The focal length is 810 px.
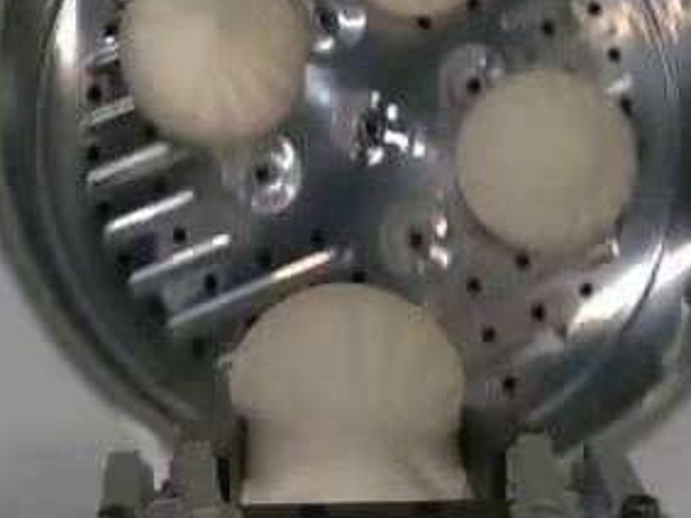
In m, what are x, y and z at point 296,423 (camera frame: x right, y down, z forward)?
(-0.014, 0.047, 0.230)

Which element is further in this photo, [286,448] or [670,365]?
[670,365]

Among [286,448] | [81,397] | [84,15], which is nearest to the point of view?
[286,448]

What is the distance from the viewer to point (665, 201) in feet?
1.13

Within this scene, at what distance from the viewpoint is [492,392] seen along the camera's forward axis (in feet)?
1.12

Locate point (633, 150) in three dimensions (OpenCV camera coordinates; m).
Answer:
(0.116, -0.044, 0.324)

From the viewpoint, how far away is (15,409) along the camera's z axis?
467mm

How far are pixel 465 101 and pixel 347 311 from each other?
144 millimetres

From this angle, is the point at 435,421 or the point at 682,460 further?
the point at 682,460

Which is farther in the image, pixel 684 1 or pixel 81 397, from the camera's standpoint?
pixel 81 397

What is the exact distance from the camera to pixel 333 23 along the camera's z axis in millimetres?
347

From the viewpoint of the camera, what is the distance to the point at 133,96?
314mm

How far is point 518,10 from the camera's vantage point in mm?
351

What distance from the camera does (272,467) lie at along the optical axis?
0.23m

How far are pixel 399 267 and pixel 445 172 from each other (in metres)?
0.04

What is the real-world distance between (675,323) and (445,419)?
0.443 ft

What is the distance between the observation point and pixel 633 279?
343 millimetres

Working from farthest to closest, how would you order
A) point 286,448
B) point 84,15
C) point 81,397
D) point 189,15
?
point 81,397, point 84,15, point 189,15, point 286,448

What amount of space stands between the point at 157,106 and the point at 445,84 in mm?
123

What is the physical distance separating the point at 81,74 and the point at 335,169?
4.47 inches

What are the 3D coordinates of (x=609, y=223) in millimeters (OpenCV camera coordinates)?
(106, -14, 324)

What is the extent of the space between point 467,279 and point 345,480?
5.58 inches

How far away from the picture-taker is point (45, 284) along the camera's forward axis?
27.2 cm
